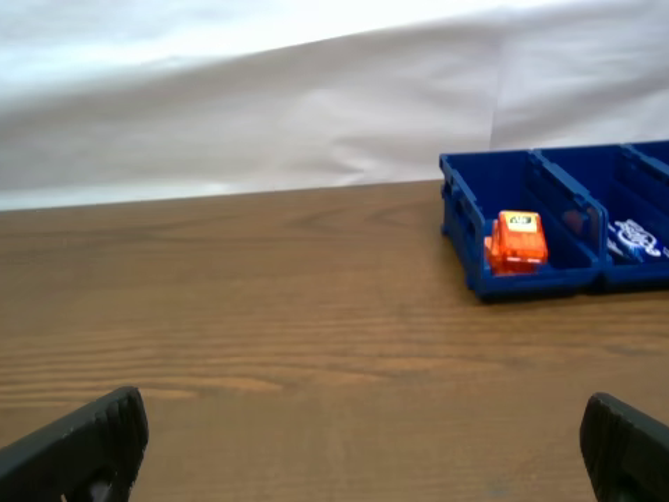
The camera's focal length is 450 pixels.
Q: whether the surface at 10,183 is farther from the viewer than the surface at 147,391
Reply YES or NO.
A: YES
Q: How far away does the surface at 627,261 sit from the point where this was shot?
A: approximately 15.2 inches
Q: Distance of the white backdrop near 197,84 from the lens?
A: approximately 22.0 inches
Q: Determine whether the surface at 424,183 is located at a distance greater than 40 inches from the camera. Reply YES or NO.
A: NO
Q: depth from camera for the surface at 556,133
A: approximately 23.2 inches
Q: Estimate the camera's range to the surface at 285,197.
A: approximately 24.1 inches
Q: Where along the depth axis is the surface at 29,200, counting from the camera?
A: approximately 25.3 inches
